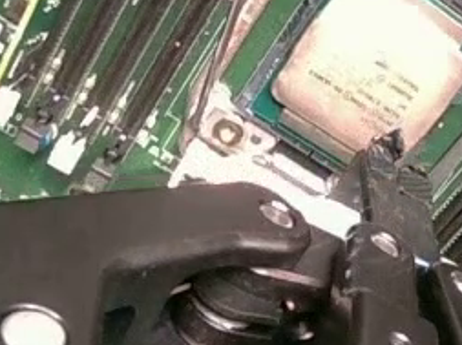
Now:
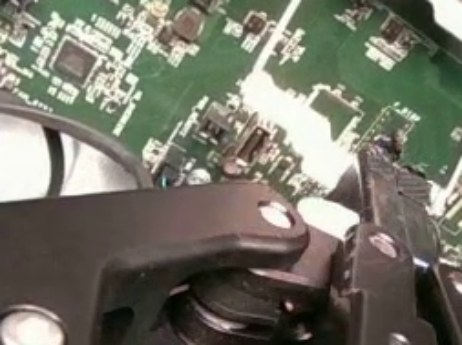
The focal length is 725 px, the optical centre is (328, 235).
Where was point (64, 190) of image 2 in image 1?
out of view
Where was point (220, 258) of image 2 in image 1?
on the gripper
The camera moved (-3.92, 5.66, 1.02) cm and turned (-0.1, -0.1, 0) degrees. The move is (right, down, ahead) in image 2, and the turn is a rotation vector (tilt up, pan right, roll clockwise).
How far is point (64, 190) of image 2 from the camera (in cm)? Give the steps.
Match in image 1: out of view, so can't triangulate
Estimated depth ≈ 25.7 cm
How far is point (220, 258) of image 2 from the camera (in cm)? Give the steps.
Match in image 1: it moves with the camera, so can't triangulate
Estimated depth ≈ 10.2 cm
